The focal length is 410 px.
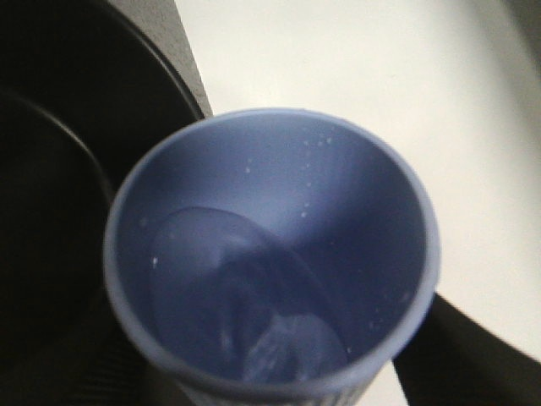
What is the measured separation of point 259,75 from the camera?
16.30 inches

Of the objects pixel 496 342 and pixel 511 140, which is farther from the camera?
pixel 511 140

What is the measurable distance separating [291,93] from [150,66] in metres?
0.21

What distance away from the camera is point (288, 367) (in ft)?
0.48

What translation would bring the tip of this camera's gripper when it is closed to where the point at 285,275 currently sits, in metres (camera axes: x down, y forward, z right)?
(-0.001, 0.040, 0.004)

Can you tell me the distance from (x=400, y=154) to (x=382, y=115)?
0.04 metres

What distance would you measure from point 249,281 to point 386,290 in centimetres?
5.8

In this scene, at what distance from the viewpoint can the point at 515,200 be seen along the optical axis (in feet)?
0.94

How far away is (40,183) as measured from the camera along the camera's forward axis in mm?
237

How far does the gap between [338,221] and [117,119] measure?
0.15m

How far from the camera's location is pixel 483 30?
0.29 m

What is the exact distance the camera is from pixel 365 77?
34.7 centimetres

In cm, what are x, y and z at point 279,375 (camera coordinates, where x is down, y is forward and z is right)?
(6.4, 14.6, 0.2)

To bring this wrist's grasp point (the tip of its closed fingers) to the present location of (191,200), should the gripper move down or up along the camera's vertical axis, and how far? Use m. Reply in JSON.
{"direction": "up", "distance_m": 0.030}

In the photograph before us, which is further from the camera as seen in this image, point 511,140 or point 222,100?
point 222,100

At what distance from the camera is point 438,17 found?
312mm

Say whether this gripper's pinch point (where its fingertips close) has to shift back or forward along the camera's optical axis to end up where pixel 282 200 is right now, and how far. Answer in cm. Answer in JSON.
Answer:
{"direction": "forward", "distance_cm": 2.5}

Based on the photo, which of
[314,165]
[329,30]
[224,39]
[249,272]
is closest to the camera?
[314,165]

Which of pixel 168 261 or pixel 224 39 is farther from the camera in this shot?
pixel 224 39

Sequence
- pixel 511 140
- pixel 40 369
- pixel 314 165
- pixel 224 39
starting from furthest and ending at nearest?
pixel 224 39 → pixel 511 140 → pixel 314 165 → pixel 40 369

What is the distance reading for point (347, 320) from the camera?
0.465 feet

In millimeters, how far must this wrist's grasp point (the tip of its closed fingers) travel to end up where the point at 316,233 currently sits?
35

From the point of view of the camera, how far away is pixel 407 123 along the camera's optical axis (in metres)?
0.33

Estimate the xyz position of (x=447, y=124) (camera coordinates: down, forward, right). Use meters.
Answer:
(-0.052, 0.311, 0.130)

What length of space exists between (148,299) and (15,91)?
18.9 centimetres

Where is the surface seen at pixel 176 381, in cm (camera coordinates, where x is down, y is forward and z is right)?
(3.2, 7.1, -1.7)

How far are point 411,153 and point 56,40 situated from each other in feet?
0.82
